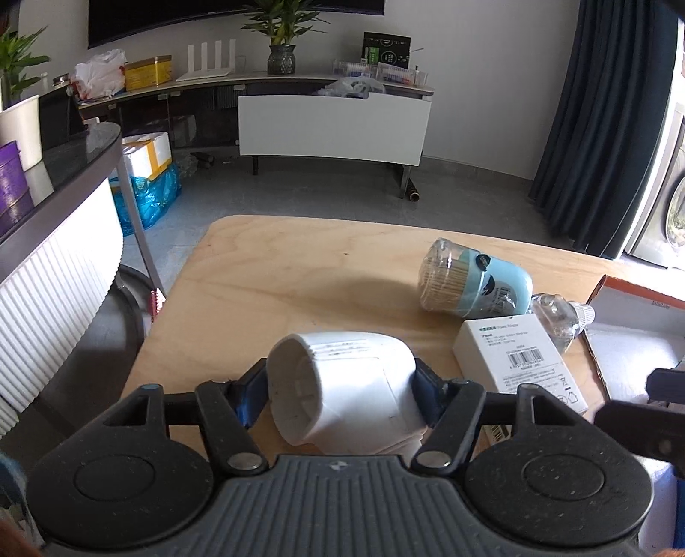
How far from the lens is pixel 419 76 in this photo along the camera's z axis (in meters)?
0.95

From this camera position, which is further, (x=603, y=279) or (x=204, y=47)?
(x=204, y=47)

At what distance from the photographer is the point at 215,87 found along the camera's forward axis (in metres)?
1.00

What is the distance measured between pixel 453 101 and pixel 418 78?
0.31 meters

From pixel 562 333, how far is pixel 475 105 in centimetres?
139.0

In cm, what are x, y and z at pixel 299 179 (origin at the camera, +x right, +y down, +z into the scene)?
(-16.4, -44.5, 120.3)

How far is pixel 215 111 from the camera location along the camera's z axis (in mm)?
1104

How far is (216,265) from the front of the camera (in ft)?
0.77

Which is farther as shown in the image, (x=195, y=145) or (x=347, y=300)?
(x=195, y=145)

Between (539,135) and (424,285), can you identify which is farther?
(539,135)

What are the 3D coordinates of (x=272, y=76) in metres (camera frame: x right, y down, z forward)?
(-0.232, -0.735, 0.892)

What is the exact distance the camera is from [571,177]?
986 millimetres

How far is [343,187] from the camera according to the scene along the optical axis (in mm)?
1190

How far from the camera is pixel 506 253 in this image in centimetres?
28.1

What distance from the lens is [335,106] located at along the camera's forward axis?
2.751 ft

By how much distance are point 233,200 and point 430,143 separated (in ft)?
3.01

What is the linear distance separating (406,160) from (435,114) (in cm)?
47.9
